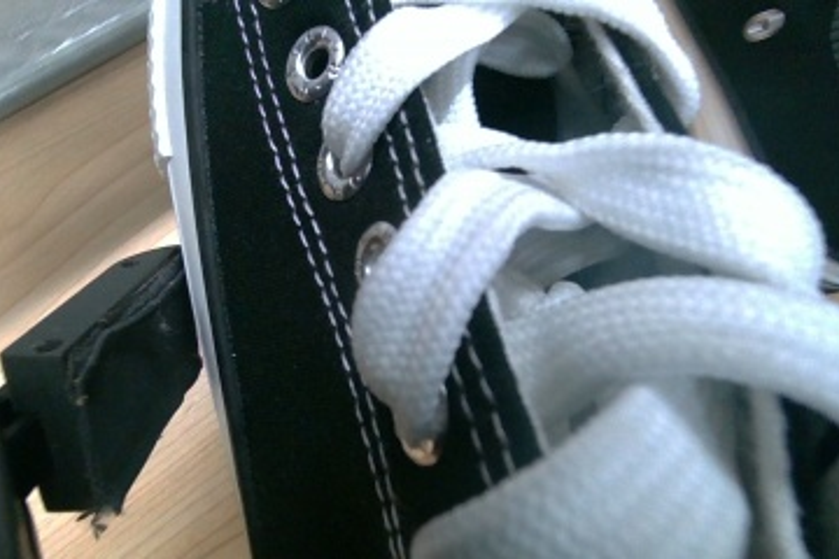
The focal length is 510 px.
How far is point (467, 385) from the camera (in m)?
0.06
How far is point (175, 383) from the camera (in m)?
0.09
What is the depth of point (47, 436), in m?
0.07
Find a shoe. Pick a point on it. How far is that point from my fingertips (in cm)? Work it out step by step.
Where the fingertips would meet: pixel (400, 257), depth ~ 10.8 cm
Shoe: pixel (520, 322), depth ~ 5.9 cm
Ahead = object depth - fingertip depth = 5.9 - 10.8 = -4.9 cm
Right of the fingertips ~ 1.2 cm
Down from the fingertips ~ 1.0 cm
Total distance = sqrt(ahead**2 + right**2 + down**2) = sqrt((-4.9)**2 + 1.2**2 + 1.0**2) = 5.1 cm
